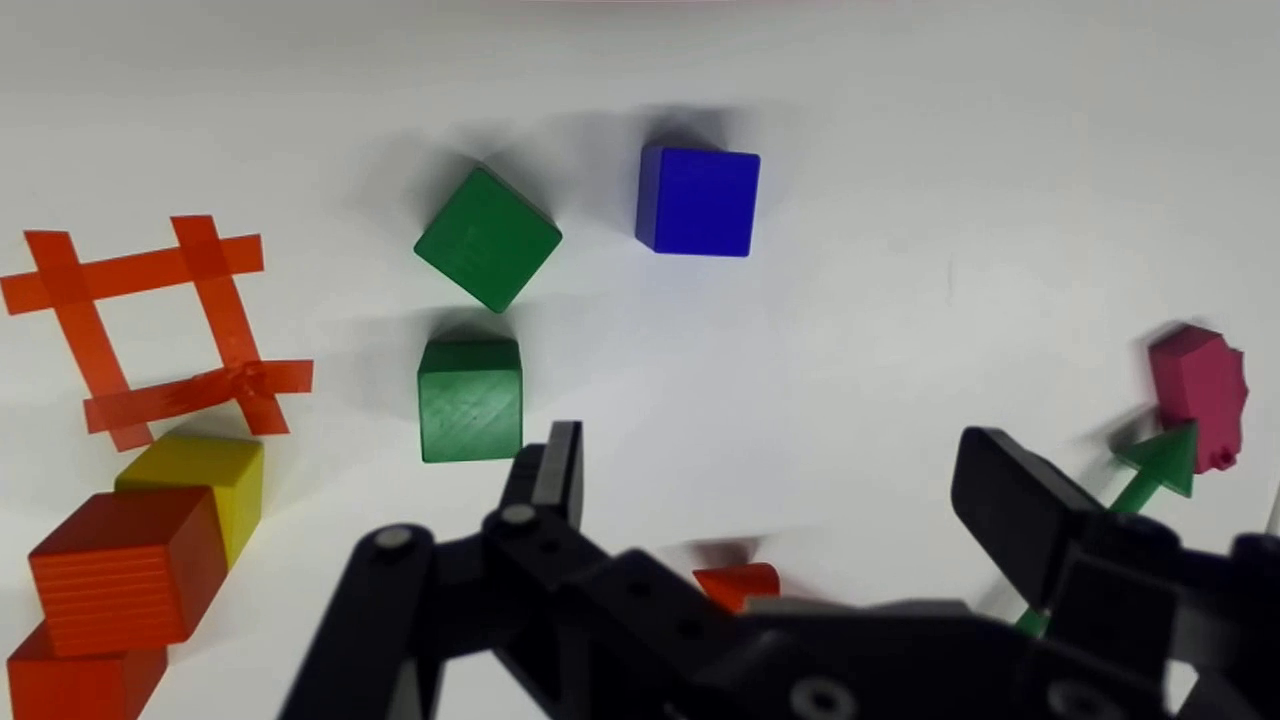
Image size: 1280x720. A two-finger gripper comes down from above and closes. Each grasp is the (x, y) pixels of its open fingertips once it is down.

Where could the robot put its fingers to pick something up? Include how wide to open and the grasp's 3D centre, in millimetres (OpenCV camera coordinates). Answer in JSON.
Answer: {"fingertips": [[428, 186], [545, 279]], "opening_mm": 72, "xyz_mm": [-70, -62, 342]}

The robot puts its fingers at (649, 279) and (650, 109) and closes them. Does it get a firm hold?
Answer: Yes

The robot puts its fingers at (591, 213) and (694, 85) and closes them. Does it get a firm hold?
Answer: No

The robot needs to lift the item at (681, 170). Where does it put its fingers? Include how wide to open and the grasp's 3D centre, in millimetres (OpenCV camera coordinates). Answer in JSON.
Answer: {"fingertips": [[670, 107], [679, 280]], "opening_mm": 88, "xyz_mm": [24, -84, 355]}

